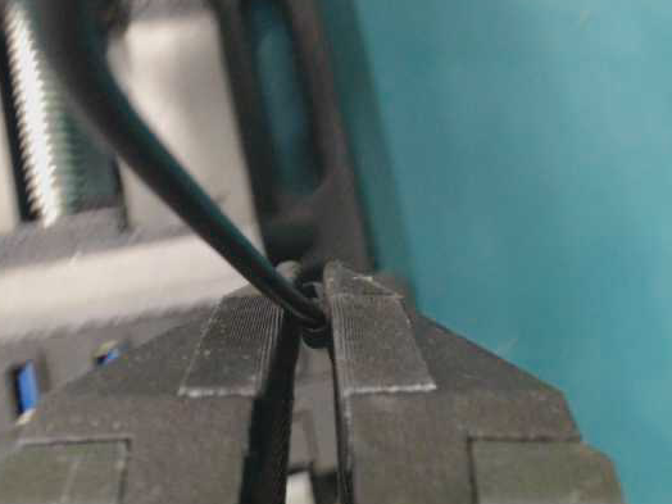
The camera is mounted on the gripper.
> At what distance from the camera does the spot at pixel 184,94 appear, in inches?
It's about 9.3 in away.
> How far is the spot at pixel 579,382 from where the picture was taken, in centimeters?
The depth is 26.0 cm.
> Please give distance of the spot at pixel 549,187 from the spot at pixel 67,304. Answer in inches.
About 6.0 in.
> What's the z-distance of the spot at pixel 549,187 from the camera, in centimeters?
The camera is 26.7 cm from the spot at pixel 549,187.
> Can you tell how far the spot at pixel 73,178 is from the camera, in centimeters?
22.2 cm.
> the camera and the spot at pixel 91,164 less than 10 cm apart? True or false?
false
